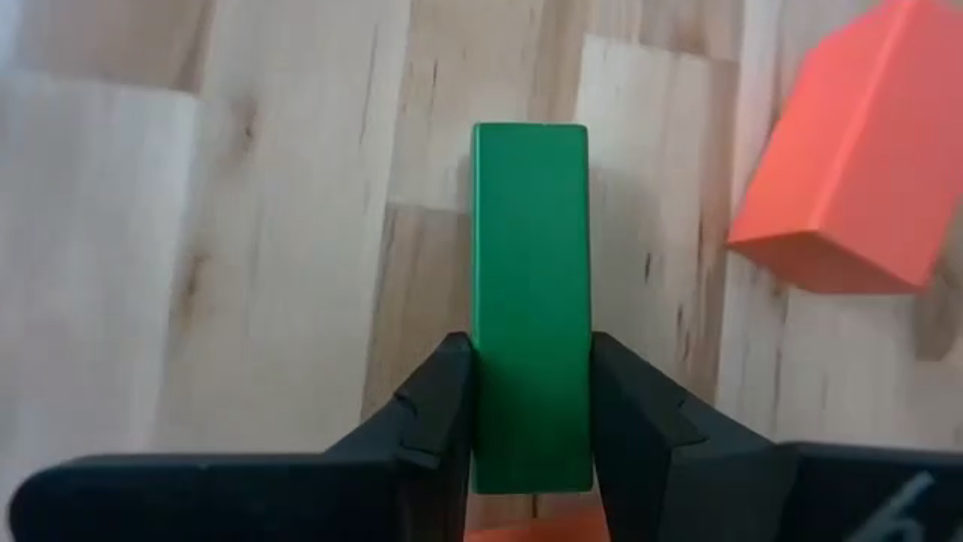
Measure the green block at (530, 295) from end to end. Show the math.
True size ≈ 6.7 cm
Opposite edges: (529, 123), (532, 492)
Size in pixels = √((532 - 529)² + (492 - 123)²) = 369 px
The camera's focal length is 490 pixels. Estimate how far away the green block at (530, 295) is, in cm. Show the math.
Distance from the camera = focal length × true size / size in pixels = 490 × 6.7 / 369 = 8.9 cm
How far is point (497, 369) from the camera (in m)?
0.089
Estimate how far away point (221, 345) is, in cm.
10.7
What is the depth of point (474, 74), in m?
0.118
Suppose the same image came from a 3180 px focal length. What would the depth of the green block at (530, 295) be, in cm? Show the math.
Distance from the camera = focal length × true size / size in pixels = 3180 × 6.7 / 369 = 57.7 cm
